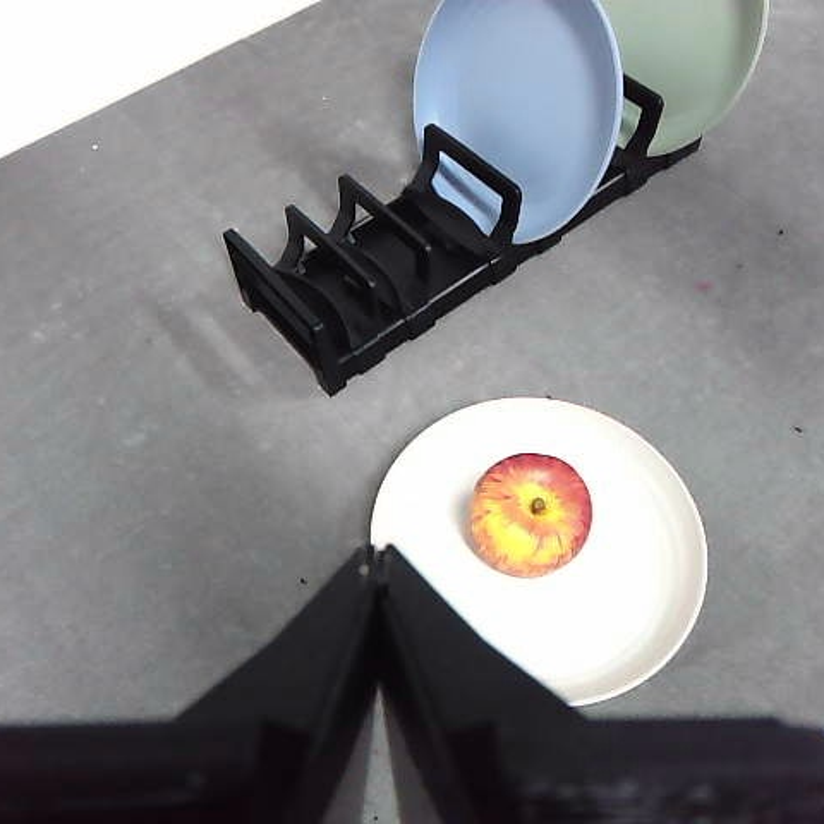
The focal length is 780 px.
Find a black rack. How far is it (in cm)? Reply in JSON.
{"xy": [347, 299], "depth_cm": 59.3}
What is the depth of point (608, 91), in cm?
51.5
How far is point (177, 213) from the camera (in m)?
0.69
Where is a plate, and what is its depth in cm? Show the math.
Pixel: (591, 627)
Opposite edges: (433, 426), (682, 641)
Size in the image = sqrt((682 - 433)**2 + (641 - 426)**2) = 329 px
True size ~ 20.3 cm
Distance from the camera = focal length * true size / size in the image = 780 * 20.3 / 329 = 48.1 cm
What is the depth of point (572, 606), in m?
0.47
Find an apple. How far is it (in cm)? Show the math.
Pixel: (529, 502)
Opposite edges: (531, 454), (531, 575)
Size in the image = 575 - 454 = 121 px
True size ~ 7.5 cm
Distance from the camera = focal length * true size / size in the image = 780 * 7.5 / 121 = 48.3 cm
